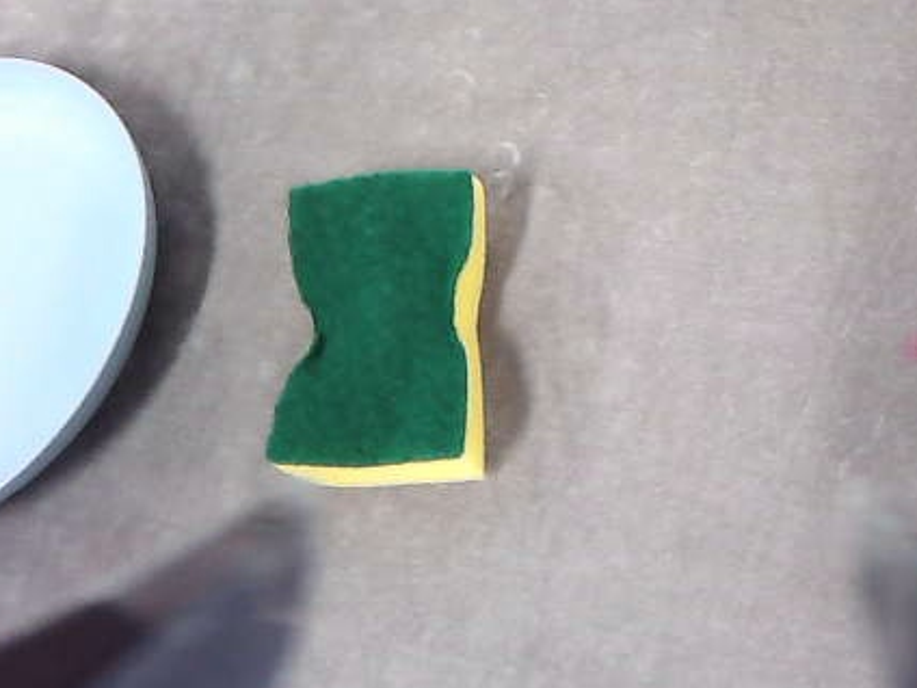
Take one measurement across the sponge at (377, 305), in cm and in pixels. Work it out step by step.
Real size ~ 10.3 cm
Endpoints: (376, 486), (379, 172)
Size in pixels = sqrt((379 - 376)**2 + (486 - 172)**2) = 314 px
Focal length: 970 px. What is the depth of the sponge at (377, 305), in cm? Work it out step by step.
Distance = focal length * real size / size in pixels = 970 * 10.3 / 314 = 31.8 cm
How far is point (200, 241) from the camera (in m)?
0.379
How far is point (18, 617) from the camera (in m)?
0.346
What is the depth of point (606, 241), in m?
0.341
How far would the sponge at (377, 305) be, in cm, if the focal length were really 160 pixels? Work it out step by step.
Distance = focal length * real size / size in pixels = 160 * 10.3 / 314 = 5.2 cm
